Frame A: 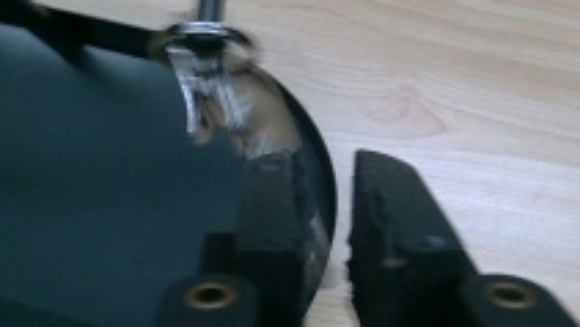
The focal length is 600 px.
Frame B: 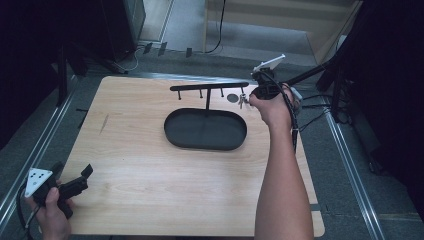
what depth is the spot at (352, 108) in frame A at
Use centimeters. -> 29.2 cm
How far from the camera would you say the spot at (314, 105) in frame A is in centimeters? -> 29.2 cm
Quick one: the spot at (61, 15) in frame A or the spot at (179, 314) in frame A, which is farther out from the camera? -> The spot at (61, 15) in frame A
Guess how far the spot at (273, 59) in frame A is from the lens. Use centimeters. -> 29.6 cm
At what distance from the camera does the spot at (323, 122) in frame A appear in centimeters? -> 29.1 cm
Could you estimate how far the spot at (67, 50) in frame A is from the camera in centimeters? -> 28.7 cm
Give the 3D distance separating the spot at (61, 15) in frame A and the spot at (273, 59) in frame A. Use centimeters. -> 10.1 cm
